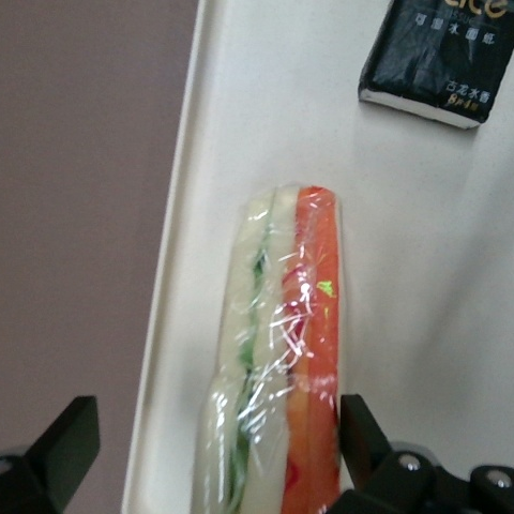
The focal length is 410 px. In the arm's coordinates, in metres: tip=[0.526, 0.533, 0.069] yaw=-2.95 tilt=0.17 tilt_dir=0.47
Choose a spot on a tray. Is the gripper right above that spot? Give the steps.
Tray: at (416, 269)
Spot straight below the gripper: (222, 399)
Error right in the picture ≈ 0.083 m
Error up in the picture ≈ 0.037 m
Picture right, in the arm's axes = (cos(yaw), sin(yaw)) = (cos(-2.95), sin(-2.95)) = (-0.982, -0.190)
Picture up, in the arm's axes = (-sin(yaw), cos(yaw)) = (0.190, -0.982)
Move = error right · picture right + error up · picture up = 0.083 · (-0.982, -0.190) + 0.037 · (0.190, -0.982) = (-0.074, -0.052) m
Target = tip + move = (0.526, 0.533) + (-0.074, -0.052) = (0.452, 0.481) m
Distance to move = √((-0.074)² + (-0.052)²) = 0.090 m
Lined up (within 0.02 m)? 0.090 ≥ 0.02, so no
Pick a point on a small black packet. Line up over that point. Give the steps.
Small black packet: at (448, 53)
Spot straight below the gripper: (222, 399)
Error right in the picture ≈ 0.085 m
Error up in the picture ≈ 0.129 m
Picture right, in the arm's axes = (cos(yaw), sin(yaw)) = (cos(-2.95), sin(-2.95)) = (-0.982, -0.190)
Picture up, in the arm's axes = (-sin(yaw), cos(yaw)) = (0.190, -0.982)
Move = error right · picture right + error up · picture up = 0.085 · (-0.982, -0.190) + 0.129 · (0.190, -0.982) = (-0.059, -0.143) m
Target = tip + move = (0.526, 0.533) + (-0.059, -0.143) = (0.467, 0.390) m
Distance to move = √((-0.059)² + (-0.143)²) = 0.155 m
Lined up before the move (within 0.02 m)? 0.155 ≥ 0.02, so no
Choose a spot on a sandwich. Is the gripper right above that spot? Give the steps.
Sandwich: at (281, 353)
Spot straight below the gripper: (222, 399)
Error right in the picture ≈ 0.022 m
Error up in the picture ≈ 0.017 m
Picture right, in the arm's axes = (cos(yaw), sin(yaw)) = (cos(-2.95), sin(-2.95)) = (-0.982, -0.190)
Picture up, in the arm's axes = (-sin(yaw), cos(yaw)) = (0.190, -0.982)
Move = error right · picture right + error up · picture up = 0.022 · (-0.982, -0.190) + 0.017 · (0.190, -0.982) = (-0.018, -0.021) m
Target = tip + move = (0.526, 0.533) + (-0.018, -0.021) = (0.508, 0.512) m
Distance to move = √((-0.018)² + (-0.021)²) = 0.028 m
Lined up (within 0.02 m)? 0.028 ≥ 0.02, so no
